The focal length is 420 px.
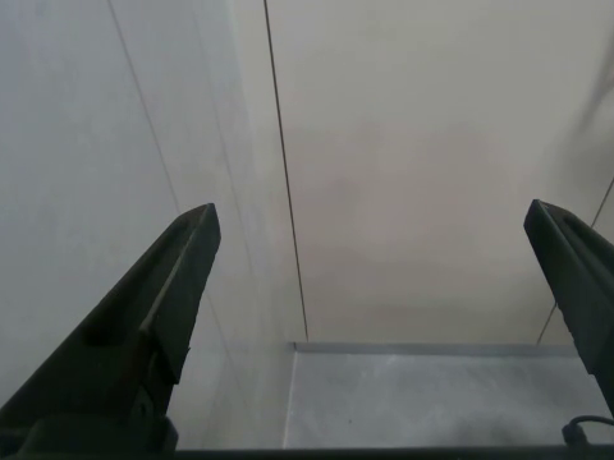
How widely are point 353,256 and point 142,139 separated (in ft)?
1.372

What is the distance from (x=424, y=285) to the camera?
64.8 centimetres

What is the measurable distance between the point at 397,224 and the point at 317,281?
166 mm

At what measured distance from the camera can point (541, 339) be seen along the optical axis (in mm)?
689

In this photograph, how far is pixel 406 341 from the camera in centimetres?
74.9

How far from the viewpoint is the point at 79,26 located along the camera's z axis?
0.650 feet

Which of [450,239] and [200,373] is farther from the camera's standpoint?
[450,239]

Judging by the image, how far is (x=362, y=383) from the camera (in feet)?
2.435

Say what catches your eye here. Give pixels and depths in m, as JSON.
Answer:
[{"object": "floor", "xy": [422, 396], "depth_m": 0.719}]

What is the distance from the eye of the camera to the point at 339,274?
65.1 centimetres

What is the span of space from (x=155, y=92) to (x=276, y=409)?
0.511 m

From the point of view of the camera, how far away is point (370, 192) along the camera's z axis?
0.547 meters

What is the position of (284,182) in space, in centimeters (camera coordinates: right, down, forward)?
(-2.8, -6.2, 54.7)

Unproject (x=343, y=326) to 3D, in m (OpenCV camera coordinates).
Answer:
(0.065, 0.171, 0.734)

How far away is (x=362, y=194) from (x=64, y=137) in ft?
1.328

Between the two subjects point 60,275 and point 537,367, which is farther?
point 537,367

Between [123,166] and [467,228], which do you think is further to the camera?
[467,228]

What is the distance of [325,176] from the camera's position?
54.1 centimetres
